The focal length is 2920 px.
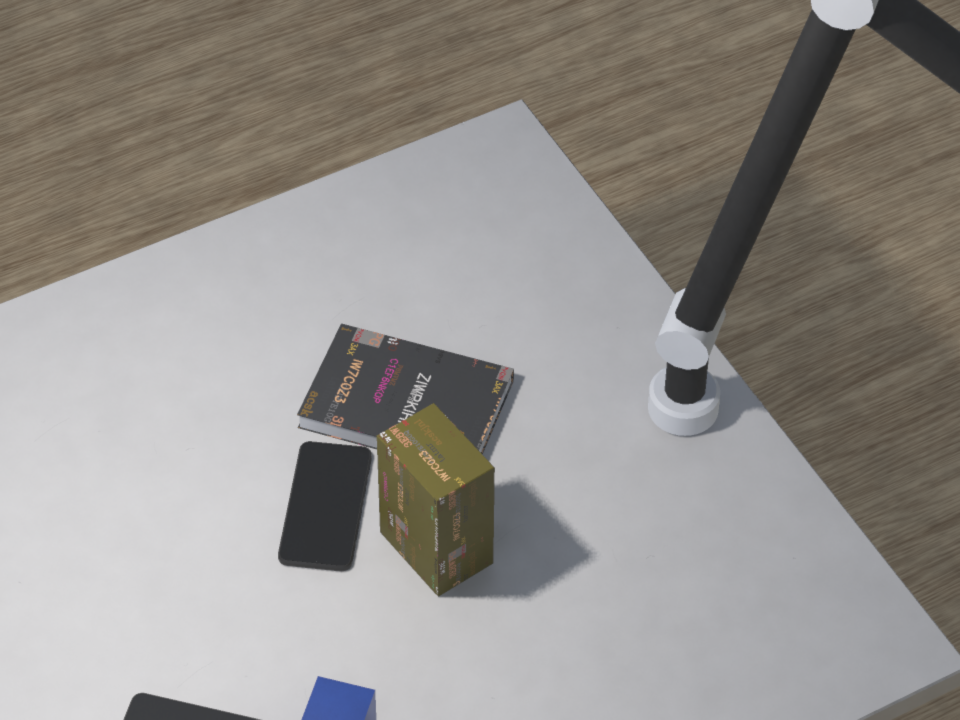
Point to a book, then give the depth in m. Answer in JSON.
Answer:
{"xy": [398, 386], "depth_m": 2.921}

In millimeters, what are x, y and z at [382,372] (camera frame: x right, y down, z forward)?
(-98, 13, 2932)

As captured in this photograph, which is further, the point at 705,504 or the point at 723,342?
the point at 723,342

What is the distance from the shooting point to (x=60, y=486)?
286.5 cm

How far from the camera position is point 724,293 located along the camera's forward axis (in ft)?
9.039

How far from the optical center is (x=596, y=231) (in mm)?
3085

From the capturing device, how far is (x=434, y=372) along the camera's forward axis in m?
2.932

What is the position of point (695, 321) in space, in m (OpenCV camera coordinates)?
(0.206, -0.037, 2.791)

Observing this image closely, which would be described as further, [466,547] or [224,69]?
[224,69]

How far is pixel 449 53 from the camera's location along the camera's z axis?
4.227 metres

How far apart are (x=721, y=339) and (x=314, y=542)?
1190mm

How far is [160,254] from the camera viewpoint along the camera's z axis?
120.50 inches

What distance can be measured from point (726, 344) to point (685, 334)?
1089mm

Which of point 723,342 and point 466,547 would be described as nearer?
point 466,547

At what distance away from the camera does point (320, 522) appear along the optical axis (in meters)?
2.828

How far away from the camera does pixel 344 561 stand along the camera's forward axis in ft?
9.183

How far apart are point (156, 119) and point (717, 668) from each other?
1.683 metres

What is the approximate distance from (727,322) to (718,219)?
1215 mm
